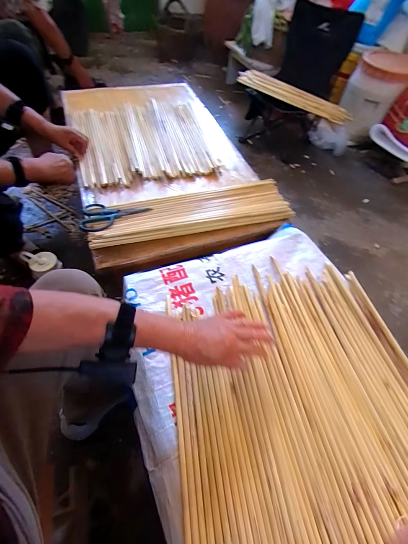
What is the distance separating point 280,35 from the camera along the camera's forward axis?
3.715 feet

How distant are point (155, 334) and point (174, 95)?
3.846ft

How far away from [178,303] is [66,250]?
1.908 feet

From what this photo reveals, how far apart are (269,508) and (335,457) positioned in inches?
4.76

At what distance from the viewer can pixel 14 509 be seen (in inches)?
12.01

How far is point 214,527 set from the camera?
13.27 inches

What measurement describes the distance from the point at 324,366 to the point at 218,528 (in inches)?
11.05

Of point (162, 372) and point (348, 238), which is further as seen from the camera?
point (348, 238)

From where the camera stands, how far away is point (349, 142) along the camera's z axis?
50.77 inches

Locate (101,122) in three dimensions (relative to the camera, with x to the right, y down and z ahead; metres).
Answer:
(-0.373, -0.541, 0.964)

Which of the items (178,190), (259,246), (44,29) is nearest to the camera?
(259,246)

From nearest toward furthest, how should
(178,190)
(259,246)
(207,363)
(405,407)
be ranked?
(207,363)
(405,407)
(259,246)
(178,190)

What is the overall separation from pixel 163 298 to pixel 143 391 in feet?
0.562

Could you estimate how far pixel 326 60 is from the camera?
48.17 inches

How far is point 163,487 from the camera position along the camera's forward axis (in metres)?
0.379

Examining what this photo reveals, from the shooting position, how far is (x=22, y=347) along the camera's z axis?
284 mm

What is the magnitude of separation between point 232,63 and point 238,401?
1822 millimetres

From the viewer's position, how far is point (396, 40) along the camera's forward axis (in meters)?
1.201

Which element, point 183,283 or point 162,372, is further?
point 183,283

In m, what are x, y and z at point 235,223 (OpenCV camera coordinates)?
(0.084, -0.131, 0.714)

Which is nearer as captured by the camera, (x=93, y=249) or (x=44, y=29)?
(x=93, y=249)

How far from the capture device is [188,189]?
800 millimetres

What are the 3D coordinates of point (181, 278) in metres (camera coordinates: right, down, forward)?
(-0.048, 0.015, 0.558)
